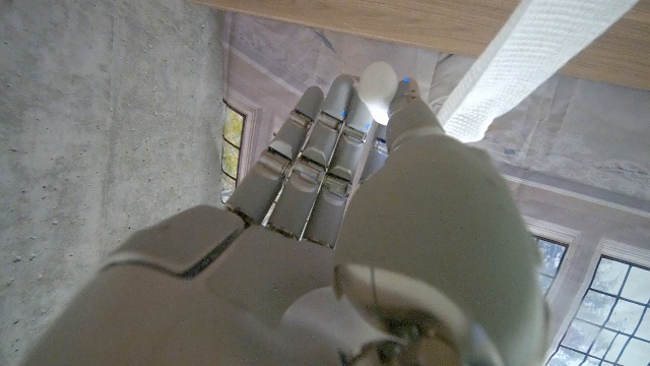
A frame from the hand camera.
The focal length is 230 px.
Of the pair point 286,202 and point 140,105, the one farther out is point 140,105.
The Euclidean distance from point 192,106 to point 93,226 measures 332 mm.
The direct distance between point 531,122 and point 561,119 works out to 53 mm.
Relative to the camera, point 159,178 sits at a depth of 558 mm.
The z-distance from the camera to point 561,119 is 451 mm.
